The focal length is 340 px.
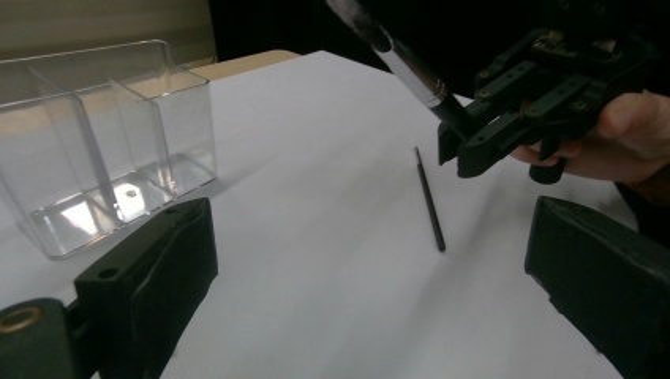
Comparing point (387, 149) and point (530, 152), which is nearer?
point (530, 152)

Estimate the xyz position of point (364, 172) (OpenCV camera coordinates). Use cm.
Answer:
(2.7, -1.6, 32.9)

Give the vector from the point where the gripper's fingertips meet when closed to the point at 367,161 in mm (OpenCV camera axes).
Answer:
(22, -36, 232)

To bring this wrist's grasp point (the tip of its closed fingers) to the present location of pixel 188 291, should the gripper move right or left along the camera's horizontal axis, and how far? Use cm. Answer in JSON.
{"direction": "left", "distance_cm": 4.3}

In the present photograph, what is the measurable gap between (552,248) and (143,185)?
240 millimetres

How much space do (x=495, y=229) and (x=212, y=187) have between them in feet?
0.781

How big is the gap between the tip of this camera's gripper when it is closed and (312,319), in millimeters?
113

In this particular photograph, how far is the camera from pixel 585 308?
7.5 centimetres

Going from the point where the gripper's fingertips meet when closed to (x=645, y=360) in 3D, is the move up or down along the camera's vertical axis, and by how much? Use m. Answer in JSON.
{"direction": "down", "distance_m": 0.024}

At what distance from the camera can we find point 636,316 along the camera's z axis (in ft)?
0.210

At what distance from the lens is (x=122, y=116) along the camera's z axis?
20.2 cm

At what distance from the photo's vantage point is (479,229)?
28.2cm

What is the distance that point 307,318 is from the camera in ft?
0.659

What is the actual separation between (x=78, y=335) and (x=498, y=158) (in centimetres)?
18.3

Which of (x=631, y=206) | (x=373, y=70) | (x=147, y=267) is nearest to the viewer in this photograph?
(x=147, y=267)

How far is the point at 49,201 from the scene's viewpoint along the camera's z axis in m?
0.190

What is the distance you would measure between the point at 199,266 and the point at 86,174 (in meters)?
0.166

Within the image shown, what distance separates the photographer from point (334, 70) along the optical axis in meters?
0.548

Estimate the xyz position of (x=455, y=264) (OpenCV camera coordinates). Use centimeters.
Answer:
(8.7, 5.4, 24.9)

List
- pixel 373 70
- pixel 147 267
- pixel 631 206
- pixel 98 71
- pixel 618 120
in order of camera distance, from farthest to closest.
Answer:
1. pixel 373 70
2. pixel 631 206
3. pixel 98 71
4. pixel 618 120
5. pixel 147 267

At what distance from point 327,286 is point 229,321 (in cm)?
6.2

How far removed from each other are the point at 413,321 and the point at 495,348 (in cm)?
4.9

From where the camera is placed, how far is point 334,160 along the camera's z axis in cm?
34.0

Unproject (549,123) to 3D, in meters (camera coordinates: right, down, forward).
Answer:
(0.112, -0.035, 0.179)

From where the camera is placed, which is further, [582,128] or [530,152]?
[530,152]

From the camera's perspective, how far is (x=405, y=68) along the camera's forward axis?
0.127m
